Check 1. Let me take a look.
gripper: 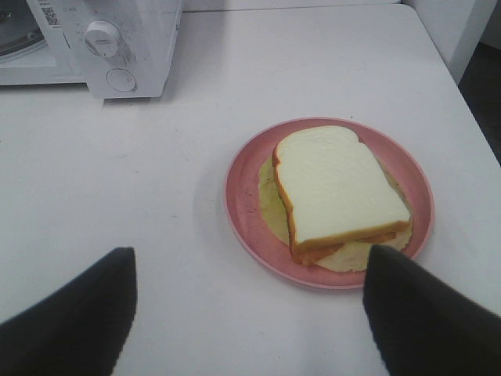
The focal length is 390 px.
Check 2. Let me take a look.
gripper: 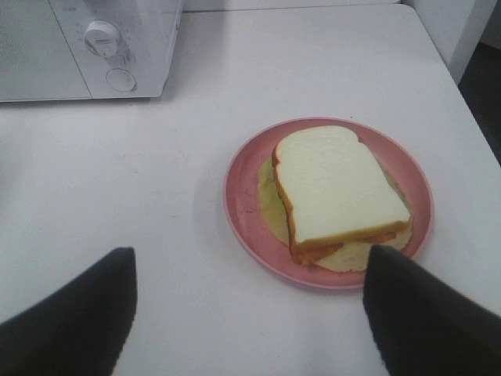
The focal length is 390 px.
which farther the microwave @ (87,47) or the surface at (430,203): microwave @ (87,47)
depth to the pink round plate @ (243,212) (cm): 41.2
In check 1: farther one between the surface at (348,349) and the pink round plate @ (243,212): pink round plate @ (243,212)
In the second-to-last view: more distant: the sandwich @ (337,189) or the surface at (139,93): surface at (139,93)
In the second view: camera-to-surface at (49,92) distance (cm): 51.3
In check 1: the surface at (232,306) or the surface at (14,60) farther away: surface at (14,60)
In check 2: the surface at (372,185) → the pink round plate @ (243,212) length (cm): 13.3
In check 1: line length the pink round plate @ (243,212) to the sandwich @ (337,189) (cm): 10.2
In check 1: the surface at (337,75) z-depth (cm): 56.1
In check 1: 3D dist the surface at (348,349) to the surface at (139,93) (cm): 38.6
